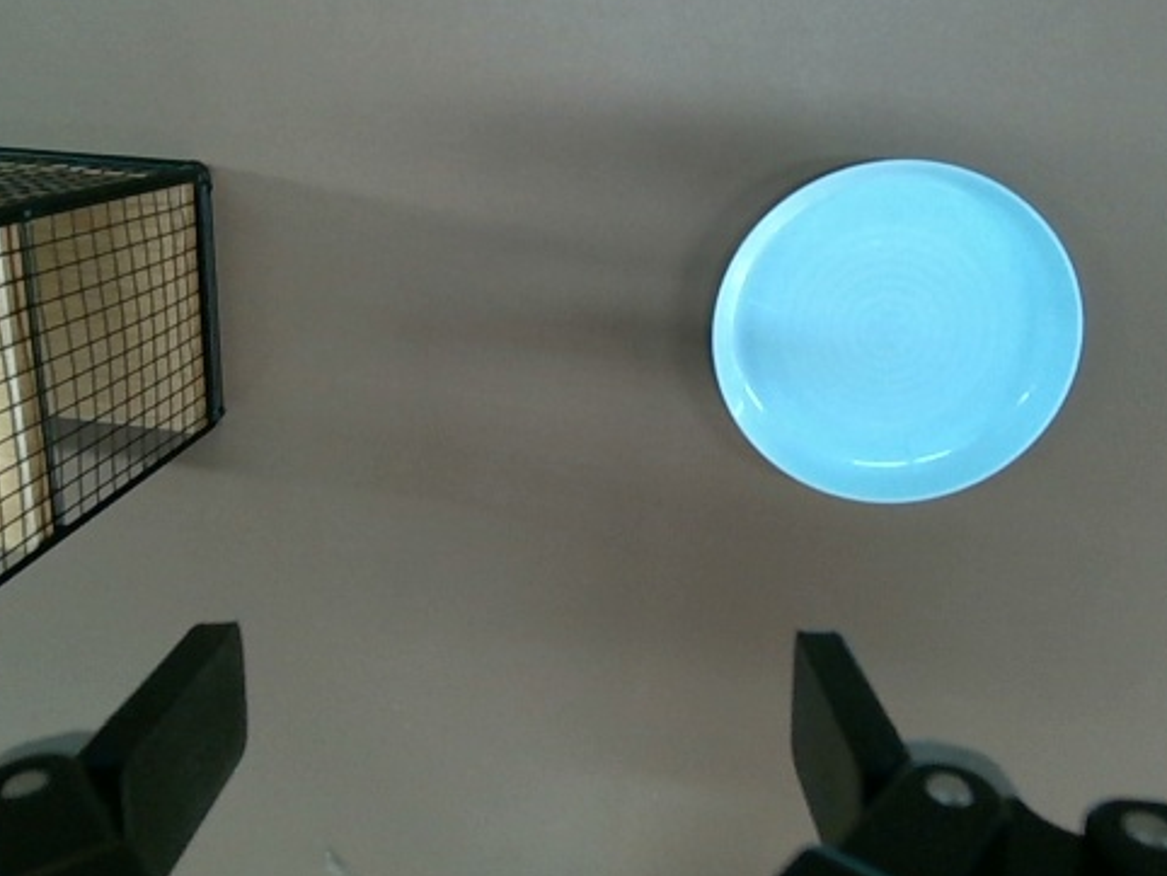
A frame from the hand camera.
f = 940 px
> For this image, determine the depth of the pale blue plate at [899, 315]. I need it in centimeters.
49.6
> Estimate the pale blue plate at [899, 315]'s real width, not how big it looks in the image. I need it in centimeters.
18.5
